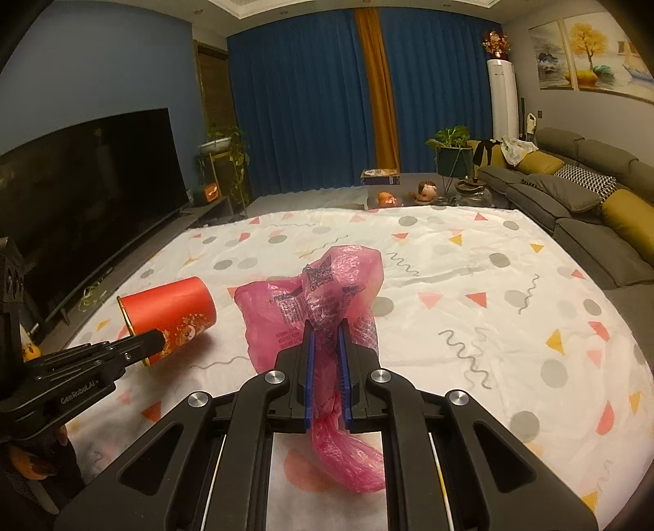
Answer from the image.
Checking: how far is pixel (155, 264) from my camera right now in centimeters?
Depth: 41.9 centimetres.

Work out whether pixel (231, 381) or pixel (276, 181) is the more distant one.
Pixel (276, 181), by depth.

At what distance from the camera does pixel (487, 384) appear in centimeters?
The depth is 15.0 centimetres.

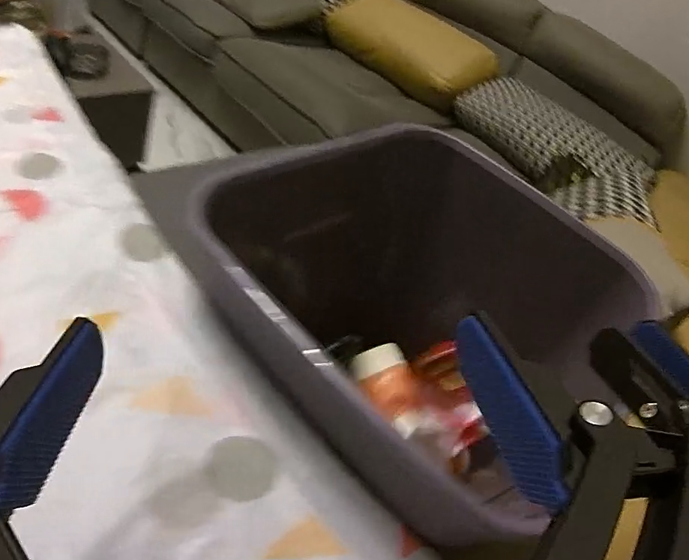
Checking: how far is pixel (160, 25) from my camera right now in centimeters?
Depth: 149.5 centimetres.

Work out whether pixel (438, 133) or pixel (397, 479) is the more distant one.
Pixel (438, 133), by depth.

At what distance from the camera does pixel (108, 459) appear in centimeters?
The depth is 15.4 centimetres.

